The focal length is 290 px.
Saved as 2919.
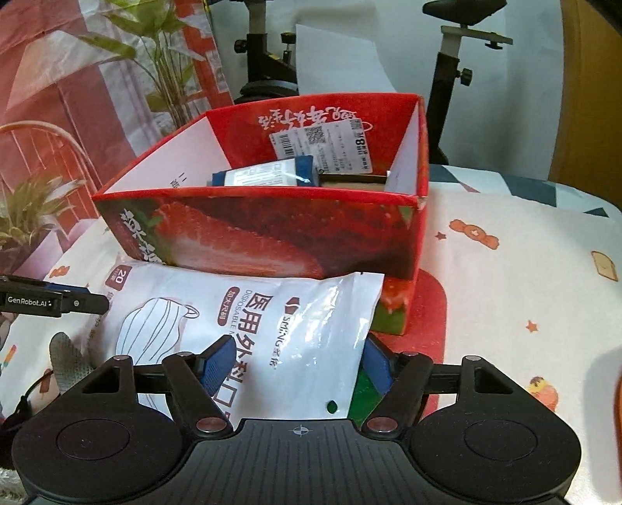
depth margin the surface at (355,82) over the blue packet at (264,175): 0.420 m
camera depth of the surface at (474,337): 0.198 m
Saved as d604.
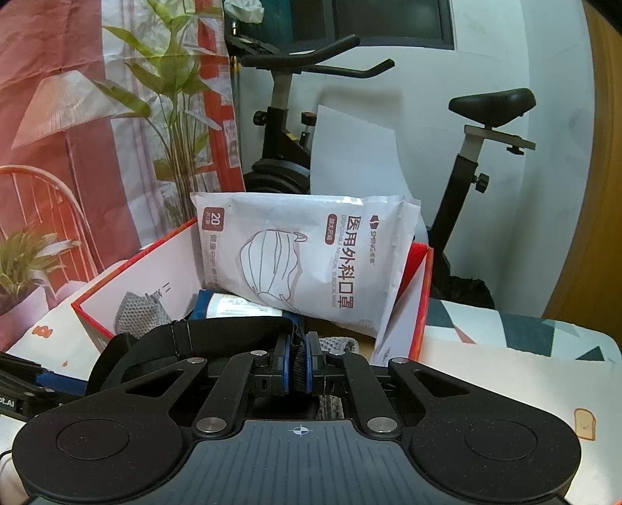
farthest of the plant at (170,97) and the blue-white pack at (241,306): the plant
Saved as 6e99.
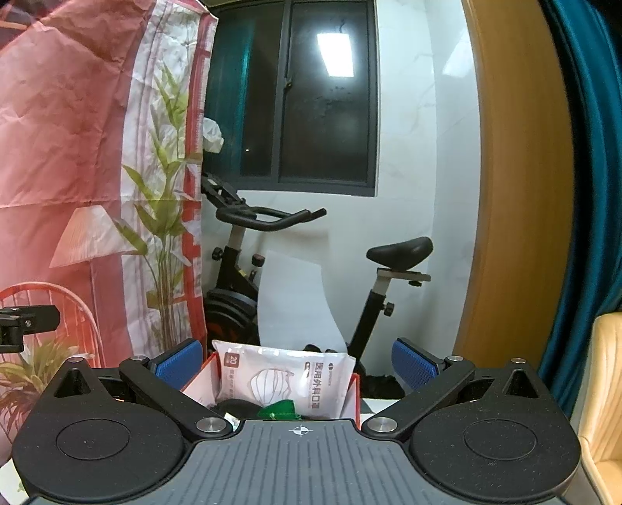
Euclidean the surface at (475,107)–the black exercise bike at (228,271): 1.058 m
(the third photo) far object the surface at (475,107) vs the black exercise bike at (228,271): the black exercise bike at (228,271)
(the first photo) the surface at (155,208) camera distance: 0.208 m
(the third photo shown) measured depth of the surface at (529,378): 0.062 m
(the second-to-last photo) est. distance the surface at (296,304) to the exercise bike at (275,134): 0.713 m
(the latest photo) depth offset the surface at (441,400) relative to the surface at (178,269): -0.836 m
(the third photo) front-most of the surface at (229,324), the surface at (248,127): the surface at (229,324)
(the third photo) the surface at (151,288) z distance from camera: 0.774 m
